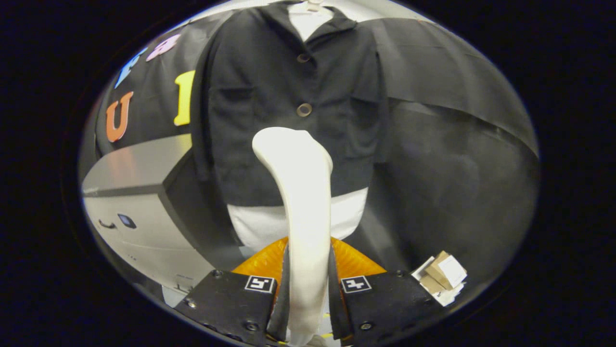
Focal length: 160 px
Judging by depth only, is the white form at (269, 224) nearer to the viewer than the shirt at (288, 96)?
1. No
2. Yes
1
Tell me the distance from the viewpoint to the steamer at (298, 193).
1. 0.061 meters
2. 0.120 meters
2
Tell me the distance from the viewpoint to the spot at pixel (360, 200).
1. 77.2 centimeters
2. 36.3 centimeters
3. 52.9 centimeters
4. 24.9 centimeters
2
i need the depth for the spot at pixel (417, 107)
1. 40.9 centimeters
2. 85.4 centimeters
1
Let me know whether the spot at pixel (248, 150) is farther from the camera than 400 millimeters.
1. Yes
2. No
2
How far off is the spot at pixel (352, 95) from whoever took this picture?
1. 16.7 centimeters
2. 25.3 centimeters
2
